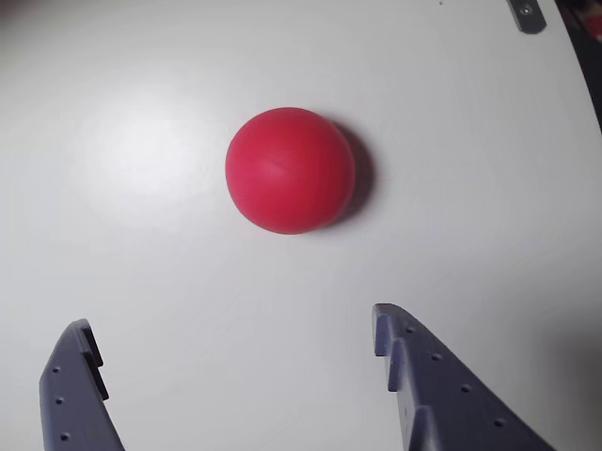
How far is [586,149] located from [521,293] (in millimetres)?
97

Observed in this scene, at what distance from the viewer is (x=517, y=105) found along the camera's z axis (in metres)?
0.277

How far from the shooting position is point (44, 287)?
0.290 metres

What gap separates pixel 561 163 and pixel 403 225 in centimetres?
10.3

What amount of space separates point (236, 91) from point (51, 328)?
0.200 metres

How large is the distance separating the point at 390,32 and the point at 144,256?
0.649ft

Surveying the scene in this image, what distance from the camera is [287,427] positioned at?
29.4 centimetres

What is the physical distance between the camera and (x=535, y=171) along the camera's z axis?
28.0 centimetres

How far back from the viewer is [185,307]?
292mm

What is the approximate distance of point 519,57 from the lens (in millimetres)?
275

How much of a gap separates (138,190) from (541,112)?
24.5 centimetres

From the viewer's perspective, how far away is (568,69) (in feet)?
0.906

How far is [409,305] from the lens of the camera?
0.291 m

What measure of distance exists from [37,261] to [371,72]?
248 millimetres

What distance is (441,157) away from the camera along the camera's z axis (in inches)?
11.24

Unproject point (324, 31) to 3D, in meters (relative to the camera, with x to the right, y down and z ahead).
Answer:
(-0.008, -0.112, 0.285)

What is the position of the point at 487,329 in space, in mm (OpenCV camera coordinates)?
(88, 63, 289)

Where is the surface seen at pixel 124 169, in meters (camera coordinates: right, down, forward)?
(-0.131, -0.032, 0.291)
